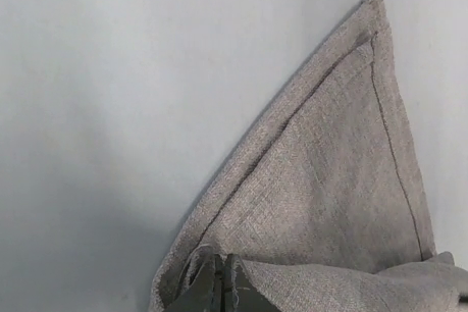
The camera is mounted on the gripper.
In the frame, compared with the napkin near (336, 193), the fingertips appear lower.
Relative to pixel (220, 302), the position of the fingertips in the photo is higher.
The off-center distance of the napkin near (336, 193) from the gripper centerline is 5.7 cm right.
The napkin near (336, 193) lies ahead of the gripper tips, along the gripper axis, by 5.0 cm.
